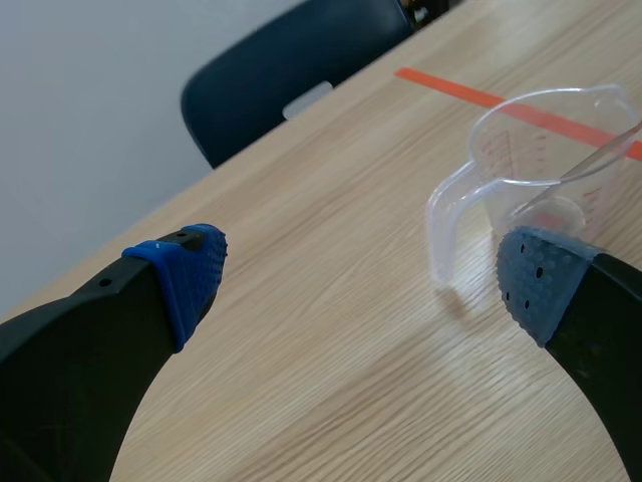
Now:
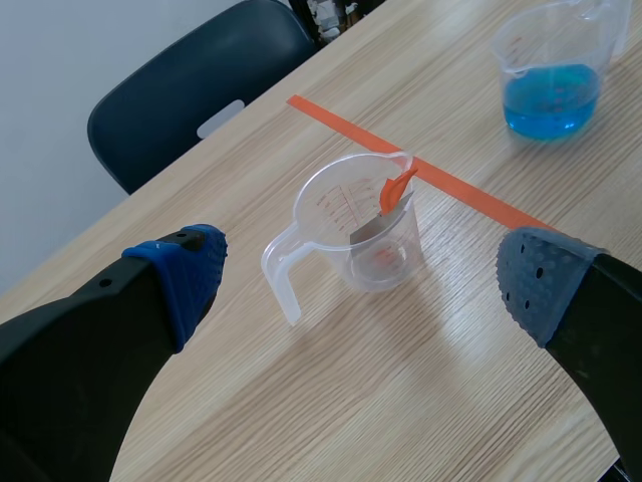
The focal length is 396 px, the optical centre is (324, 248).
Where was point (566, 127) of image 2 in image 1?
out of view
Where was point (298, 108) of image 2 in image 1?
[409, 79]
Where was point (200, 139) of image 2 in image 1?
[285, 118]
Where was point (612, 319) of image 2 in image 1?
on the gripper
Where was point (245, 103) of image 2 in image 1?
[333, 84]
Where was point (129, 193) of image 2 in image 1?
[214, 167]
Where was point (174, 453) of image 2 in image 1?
[305, 423]
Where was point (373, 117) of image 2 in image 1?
[504, 84]
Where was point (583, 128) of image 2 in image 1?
out of view
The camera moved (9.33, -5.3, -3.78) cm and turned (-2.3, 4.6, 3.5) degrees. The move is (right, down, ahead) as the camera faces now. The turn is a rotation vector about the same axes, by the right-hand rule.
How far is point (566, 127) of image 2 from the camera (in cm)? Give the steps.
In image 1: out of view, so can't triangulate
Estimated depth ≈ 35.0 cm
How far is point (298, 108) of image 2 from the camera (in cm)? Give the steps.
In image 1: (409, 79)
Lens distortion: small
With the camera's turn undone = (409, 79) rotated by (2.3, -4.6, -3.5) degrees = (367, 58)
Shift in x = 367 - 298 = 69 px
Pixels from centre = 367 - 324 = 43 px
Depth = (focal length · move right - pixels from centre · move ahead) / shift = (396 · 9.33 - 43 · (-3.78)) / 69 = (3694.68 - (-162.54)) / 69 = 3857.22 / 69 = 55.9 cm
